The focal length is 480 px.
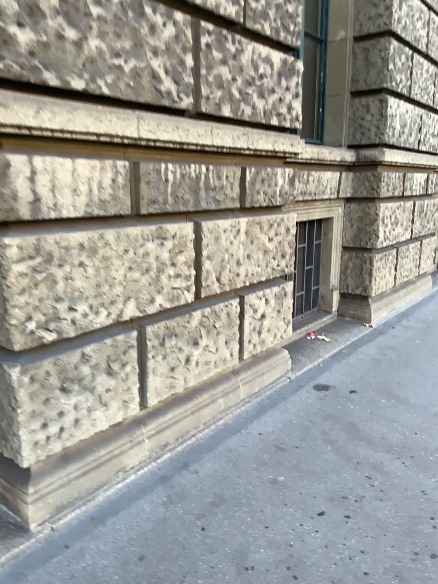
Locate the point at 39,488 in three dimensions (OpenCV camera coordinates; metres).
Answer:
(-0.78, 0.88, 2.09)

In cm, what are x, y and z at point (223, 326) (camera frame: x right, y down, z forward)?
(3, 26, 303)

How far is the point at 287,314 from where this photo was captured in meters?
3.55

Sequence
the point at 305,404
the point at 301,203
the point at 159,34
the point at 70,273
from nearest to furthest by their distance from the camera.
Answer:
1. the point at 70,273
2. the point at 159,34
3. the point at 305,404
4. the point at 301,203

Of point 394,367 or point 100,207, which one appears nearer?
point 100,207

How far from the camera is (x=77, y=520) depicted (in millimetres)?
2143

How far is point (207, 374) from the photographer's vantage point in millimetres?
2982

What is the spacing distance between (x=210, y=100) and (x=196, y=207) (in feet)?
1.92

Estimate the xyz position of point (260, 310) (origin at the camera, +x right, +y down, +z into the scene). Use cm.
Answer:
(29, 17, 332)

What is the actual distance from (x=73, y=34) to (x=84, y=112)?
0.96 ft

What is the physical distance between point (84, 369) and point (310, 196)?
255 cm

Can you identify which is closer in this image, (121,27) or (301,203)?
(121,27)

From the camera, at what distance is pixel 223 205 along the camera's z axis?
2.86 meters

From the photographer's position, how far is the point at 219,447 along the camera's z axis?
273 centimetres

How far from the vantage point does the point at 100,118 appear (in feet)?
6.67

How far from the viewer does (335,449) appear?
2736 mm

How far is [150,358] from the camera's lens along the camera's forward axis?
2541 millimetres

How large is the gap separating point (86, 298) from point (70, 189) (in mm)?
482

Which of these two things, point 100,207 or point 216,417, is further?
point 216,417

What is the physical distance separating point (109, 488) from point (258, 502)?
722 mm

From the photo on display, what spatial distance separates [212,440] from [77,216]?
152 cm

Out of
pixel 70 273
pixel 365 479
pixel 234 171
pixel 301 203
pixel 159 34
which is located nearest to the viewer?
pixel 70 273

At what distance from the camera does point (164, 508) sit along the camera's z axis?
2.22 m
